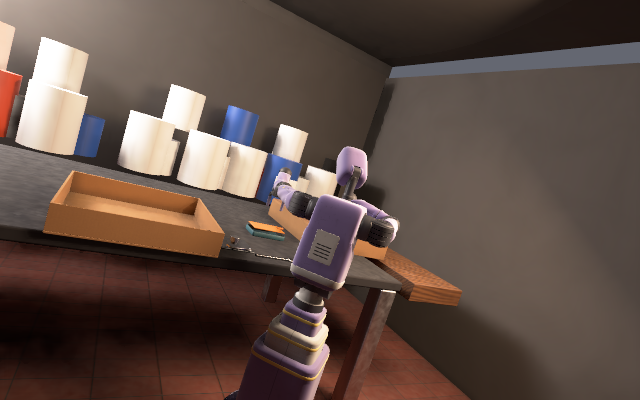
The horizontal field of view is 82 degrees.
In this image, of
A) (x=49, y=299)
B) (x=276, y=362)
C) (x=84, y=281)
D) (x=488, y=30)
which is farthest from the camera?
(x=488, y=30)

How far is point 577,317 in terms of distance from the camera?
207.8 centimetres

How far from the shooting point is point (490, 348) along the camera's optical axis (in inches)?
96.77

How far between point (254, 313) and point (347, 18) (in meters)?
2.57

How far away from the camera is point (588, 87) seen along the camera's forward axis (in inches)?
90.54

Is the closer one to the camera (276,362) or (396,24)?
(276,362)

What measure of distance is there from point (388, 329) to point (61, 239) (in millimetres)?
2690

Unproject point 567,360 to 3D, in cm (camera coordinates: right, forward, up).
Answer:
(139.0, 207.3, -90.1)

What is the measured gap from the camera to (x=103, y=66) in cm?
274.4

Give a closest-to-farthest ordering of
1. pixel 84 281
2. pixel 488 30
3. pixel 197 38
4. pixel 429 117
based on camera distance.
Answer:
pixel 84 281
pixel 488 30
pixel 197 38
pixel 429 117

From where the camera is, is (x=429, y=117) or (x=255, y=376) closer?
(x=255, y=376)

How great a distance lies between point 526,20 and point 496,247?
1.49 metres

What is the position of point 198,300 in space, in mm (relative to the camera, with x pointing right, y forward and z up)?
(-863, 2622, -714)

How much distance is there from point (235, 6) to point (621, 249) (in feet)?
10.36

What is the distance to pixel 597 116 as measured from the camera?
2.22 metres

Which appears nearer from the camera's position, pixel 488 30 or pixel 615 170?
pixel 615 170

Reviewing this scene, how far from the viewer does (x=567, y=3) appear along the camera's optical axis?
2.03 metres

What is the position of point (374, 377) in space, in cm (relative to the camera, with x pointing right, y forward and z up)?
(35.1, 237.4, -114.2)

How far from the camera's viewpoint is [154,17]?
2.81 metres

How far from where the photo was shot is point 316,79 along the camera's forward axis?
352.7cm

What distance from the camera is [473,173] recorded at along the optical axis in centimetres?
287.7

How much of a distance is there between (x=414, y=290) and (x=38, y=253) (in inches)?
98.91

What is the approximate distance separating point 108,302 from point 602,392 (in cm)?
278.7
